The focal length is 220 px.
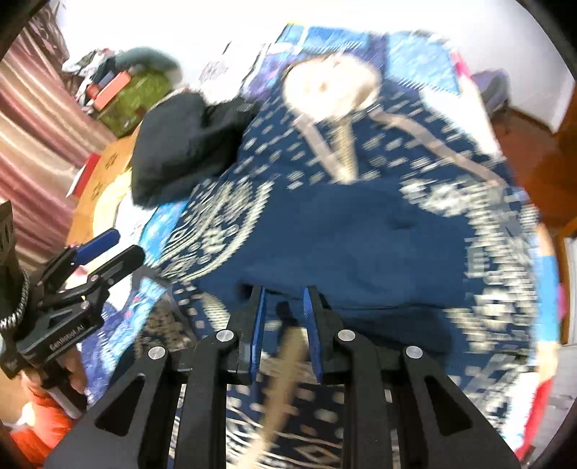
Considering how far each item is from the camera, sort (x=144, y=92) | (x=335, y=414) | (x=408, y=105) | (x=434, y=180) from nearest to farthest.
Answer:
(x=335, y=414) → (x=434, y=180) → (x=408, y=105) → (x=144, y=92)

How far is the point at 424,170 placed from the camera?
16.4 centimetres

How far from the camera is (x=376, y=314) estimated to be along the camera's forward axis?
0.409ft

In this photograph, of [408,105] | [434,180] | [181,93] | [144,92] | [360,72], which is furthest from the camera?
[144,92]

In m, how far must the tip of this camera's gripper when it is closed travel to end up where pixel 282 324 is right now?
0.025

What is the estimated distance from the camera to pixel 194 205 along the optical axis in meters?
0.302

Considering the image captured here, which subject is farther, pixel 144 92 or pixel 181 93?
pixel 144 92

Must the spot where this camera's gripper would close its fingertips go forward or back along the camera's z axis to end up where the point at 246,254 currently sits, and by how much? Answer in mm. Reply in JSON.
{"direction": "forward", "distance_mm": 80}

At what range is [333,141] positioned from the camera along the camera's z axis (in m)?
0.208

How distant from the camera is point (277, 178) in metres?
0.234

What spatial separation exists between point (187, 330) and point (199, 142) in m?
0.254

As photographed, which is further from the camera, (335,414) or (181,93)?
(181,93)

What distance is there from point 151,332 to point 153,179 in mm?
261

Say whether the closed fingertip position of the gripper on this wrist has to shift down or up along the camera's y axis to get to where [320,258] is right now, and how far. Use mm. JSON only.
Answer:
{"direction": "up", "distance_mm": 21}

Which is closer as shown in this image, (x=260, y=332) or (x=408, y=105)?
(x=260, y=332)

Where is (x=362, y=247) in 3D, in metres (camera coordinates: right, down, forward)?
(0.061, 0.006, 0.159)

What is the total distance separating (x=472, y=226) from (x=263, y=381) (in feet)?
0.635

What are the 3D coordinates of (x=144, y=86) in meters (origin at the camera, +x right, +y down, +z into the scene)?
(-0.940, -1.044, 1.037)

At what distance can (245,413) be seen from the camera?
12.0 centimetres

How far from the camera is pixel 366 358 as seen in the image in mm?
61

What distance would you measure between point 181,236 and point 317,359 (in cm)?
26.3

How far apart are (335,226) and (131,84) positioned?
5.295ft

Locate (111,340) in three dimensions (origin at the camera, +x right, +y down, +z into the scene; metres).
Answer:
(-0.301, 0.180, 0.277)

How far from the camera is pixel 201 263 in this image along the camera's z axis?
0.758ft

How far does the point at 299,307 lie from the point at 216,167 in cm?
26.5

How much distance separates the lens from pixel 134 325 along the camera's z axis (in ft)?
0.900

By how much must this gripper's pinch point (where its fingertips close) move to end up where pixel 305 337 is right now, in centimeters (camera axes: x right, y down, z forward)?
(1.4, 2.6, 0.1)
